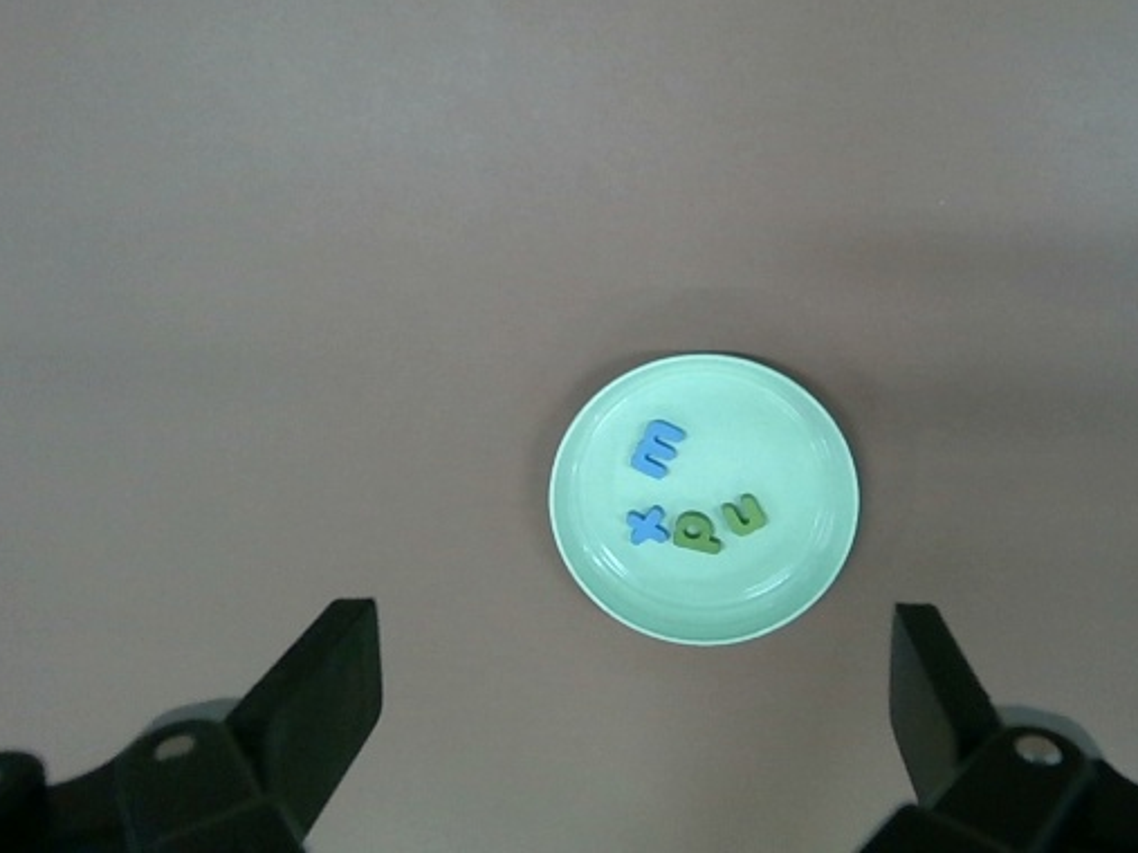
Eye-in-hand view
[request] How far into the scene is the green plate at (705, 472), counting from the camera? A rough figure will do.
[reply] About 58cm from the camera.
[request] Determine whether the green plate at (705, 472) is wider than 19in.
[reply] nope
